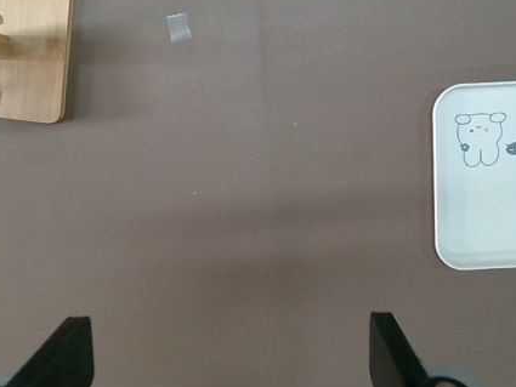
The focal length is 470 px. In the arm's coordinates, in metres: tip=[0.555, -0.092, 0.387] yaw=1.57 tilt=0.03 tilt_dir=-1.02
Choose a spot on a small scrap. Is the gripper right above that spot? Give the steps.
Small scrap: pixel (180, 28)
Where the gripper would land: (263, 165)
Error right in the picture: about -0.092 m
Error up in the picture: about 0.161 m
Picture right, in the arm's axes = (cos(yaw), sin(yaw)) = (cos(1.57), sin(1.57)) = (0.001, 1.000)
Picture up, in the arm's axes = (-sin(yaw), cos(yaw)) = (-1.000, 0.001)
Move = error right * picture right + error up * picture up = -0.092 * (0.001, 1.000) + 0.161 * (-1.000, 0.001) = (-0.161, -0.092) m
Goal = tip + move = (0.555, -0.092) + (-0.161, -0.092) = (0.394, -0.184) m
Length of the move = sqrt((-0.161)^2 + (-0.092)^2) = 0.185 m
Lined up (within 0.02 m)? 0.185 >= 0.02, so no
